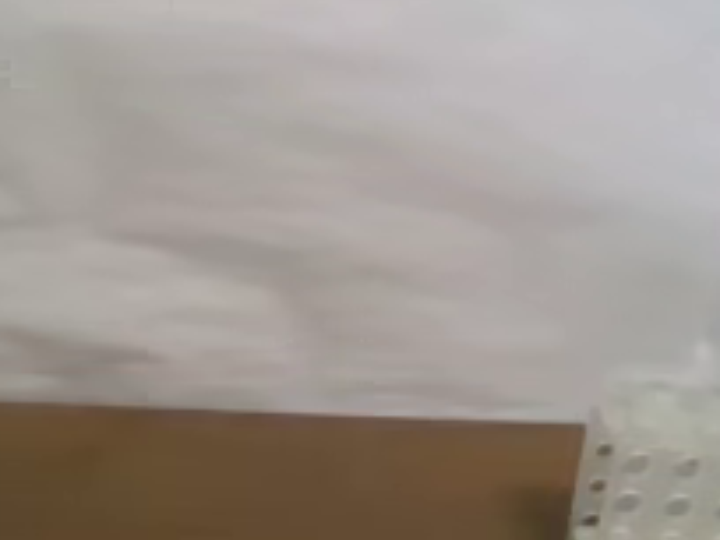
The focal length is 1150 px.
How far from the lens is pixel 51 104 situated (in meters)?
0.60

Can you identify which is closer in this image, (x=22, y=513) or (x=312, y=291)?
(x=22, y=513)

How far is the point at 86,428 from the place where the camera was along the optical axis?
2.105 ft

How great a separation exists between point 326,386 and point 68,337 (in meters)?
0.15

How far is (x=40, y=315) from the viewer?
64.7cm

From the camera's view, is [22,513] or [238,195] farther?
[238,195]

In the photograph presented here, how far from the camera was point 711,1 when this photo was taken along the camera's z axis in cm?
62.3

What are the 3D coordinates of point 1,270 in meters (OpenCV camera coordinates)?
(-0.204, 0.000, 0.632)

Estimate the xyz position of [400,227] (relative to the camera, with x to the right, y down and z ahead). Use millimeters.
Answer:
(21, -24, 651)

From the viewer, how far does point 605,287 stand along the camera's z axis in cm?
68.1

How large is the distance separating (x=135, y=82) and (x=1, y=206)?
0.10 meters

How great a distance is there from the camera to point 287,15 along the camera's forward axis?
1.957 feet

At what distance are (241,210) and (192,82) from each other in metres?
0.08

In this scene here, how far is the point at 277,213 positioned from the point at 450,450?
16.8 centimetres

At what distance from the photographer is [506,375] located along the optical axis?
2.284ft

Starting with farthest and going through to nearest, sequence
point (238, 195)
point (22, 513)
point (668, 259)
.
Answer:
point (668, 259) > point (238, 195) > point (22, 513)

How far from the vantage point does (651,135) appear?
2.126 feet

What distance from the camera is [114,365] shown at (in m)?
0.66

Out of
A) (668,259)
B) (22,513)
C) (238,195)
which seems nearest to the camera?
(22,513)

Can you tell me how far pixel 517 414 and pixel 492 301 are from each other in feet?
0.26

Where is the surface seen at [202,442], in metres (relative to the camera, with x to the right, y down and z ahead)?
(-0.090, 0.098, 0.642)

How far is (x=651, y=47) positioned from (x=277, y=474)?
0.30 metres

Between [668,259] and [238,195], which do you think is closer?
[238,195]
